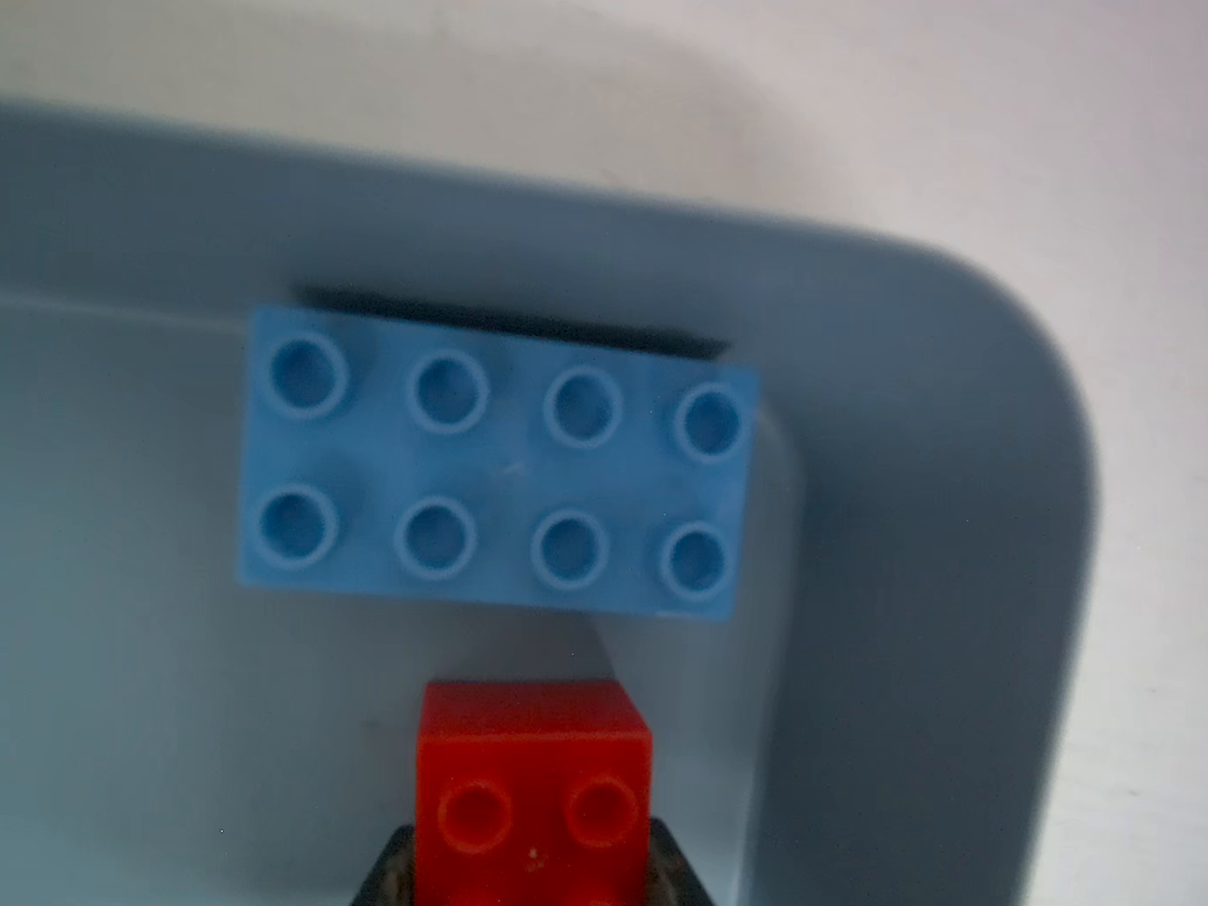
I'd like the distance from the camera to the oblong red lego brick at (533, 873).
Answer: 0.080 meters
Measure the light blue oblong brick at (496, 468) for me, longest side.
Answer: 0.062 meters
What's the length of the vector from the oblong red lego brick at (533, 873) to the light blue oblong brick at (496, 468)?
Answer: 0.051 meters
